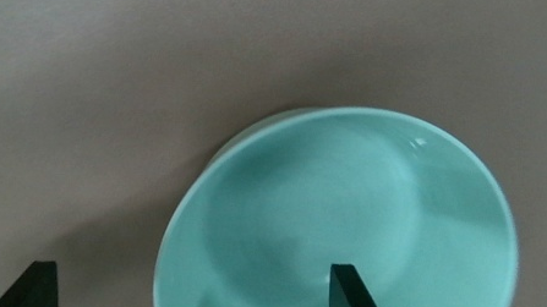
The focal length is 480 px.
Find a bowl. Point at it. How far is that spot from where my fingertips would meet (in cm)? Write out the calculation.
Where the fingertips would meet: at (195, 273), depth: about 16.4 cm
Bowl: at (343, 212), depth: about 19.7 cm
Ahead = object depth - fingertip depth = 19.7 - 16.4 = 3.3 cm
Right of the fingertips: about 5.9 cm
Down from the fingertips: about -1.3 cm
Distance = sqrt(ahead^2 + right^2 + down^2) = sqrt(3.3^2 + 5.9^2 + (-1.3)^2) = 6.9 cm
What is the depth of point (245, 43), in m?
0.177
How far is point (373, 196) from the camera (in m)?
0.196
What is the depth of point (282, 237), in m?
0.196
